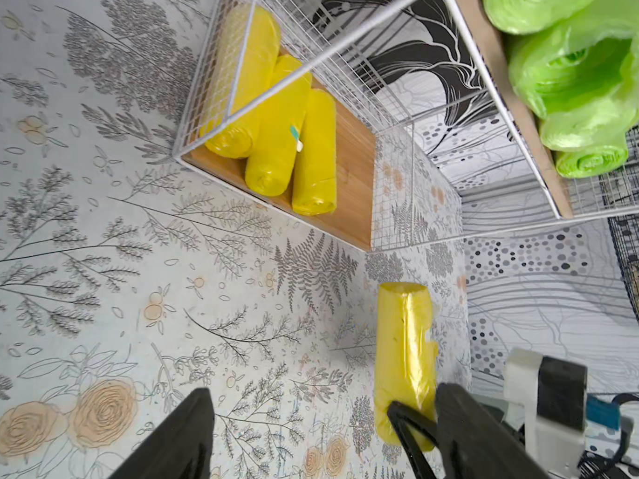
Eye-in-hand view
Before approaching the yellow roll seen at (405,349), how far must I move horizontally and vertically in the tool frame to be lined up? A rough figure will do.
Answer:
Right 7 cm, down 13 cm.
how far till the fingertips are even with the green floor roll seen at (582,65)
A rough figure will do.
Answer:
11 cm.
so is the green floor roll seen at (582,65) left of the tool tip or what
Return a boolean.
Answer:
False
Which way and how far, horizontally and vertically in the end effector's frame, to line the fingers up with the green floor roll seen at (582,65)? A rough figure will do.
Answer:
Right 13 cm, up 8 cm.
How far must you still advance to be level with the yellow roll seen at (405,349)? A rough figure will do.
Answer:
13 cm.
